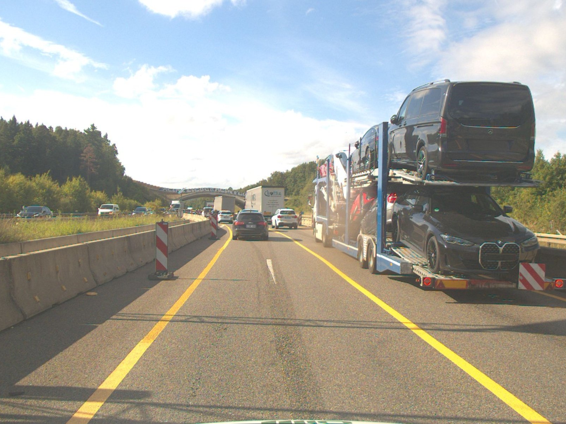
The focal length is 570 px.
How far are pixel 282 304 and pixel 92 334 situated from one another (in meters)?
3.28

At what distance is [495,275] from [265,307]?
4.79 m

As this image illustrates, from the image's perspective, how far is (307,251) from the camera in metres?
21.1

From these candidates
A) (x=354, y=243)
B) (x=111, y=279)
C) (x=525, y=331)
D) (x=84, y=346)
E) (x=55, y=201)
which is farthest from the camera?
(x=55, y=201)

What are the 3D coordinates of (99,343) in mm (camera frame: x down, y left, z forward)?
(1435, 2108, 6533)

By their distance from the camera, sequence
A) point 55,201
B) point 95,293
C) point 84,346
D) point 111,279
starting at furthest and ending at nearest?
1. point 55,201
2. point 111,279
3. point 95,293
4. point 84,346

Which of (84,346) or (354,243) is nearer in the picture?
(84,346)

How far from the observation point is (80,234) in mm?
14925

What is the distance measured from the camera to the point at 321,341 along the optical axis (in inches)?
269

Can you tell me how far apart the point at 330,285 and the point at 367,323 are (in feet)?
12.9

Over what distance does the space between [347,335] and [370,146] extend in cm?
997

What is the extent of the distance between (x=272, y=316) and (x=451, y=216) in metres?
4.11

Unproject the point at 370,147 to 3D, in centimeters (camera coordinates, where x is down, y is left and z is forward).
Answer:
(-177, -252, 1655)

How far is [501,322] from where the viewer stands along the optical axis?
320 inches

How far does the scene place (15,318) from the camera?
7.22 m

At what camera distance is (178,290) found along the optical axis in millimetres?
10737

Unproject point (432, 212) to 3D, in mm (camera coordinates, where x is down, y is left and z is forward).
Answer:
(12, -2885, 11053)

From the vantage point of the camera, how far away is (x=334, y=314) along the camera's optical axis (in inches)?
334

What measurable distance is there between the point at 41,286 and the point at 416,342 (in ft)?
18.1

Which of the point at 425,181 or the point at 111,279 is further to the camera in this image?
the point at 111,279

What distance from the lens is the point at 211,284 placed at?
38.2ft

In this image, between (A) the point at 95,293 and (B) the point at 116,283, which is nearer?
(A) the point at 95,293

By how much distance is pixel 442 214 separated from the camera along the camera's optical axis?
1080 centimetres
